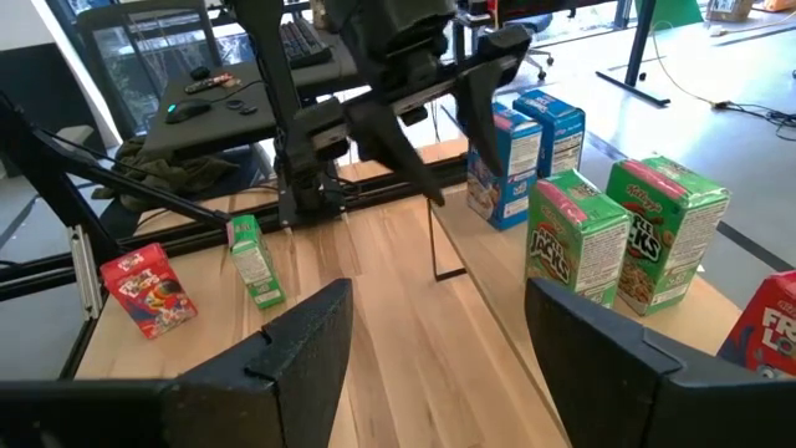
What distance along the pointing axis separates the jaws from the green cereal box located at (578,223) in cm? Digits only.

16

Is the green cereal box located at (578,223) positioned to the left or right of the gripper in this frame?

right

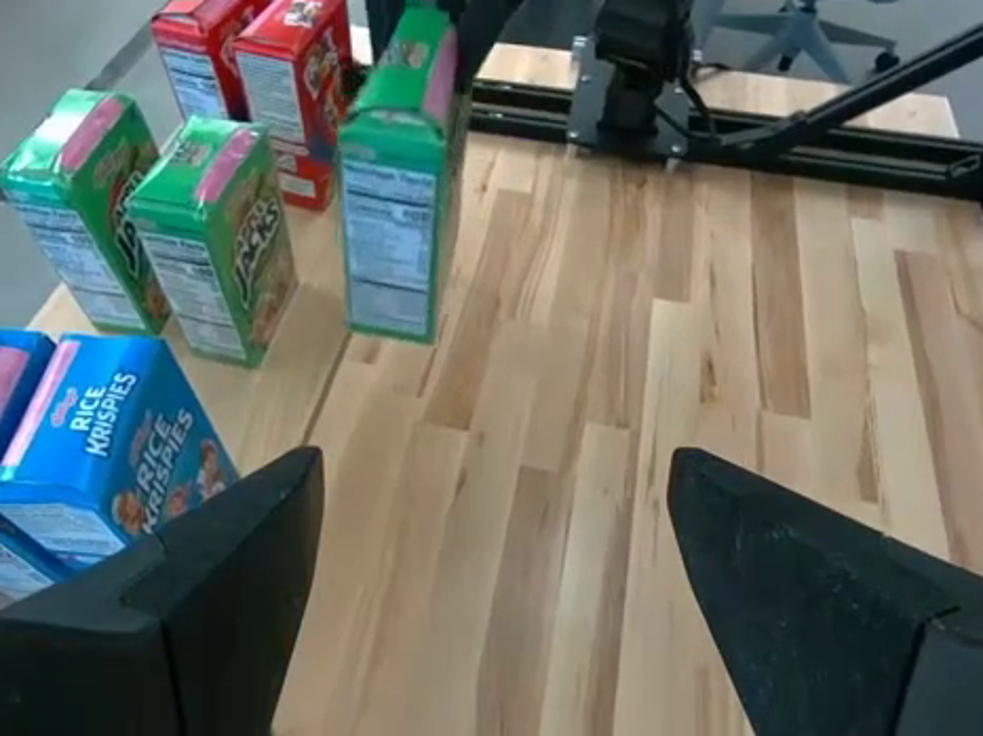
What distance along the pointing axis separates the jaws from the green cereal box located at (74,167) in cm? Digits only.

24

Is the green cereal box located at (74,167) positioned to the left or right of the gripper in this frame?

left

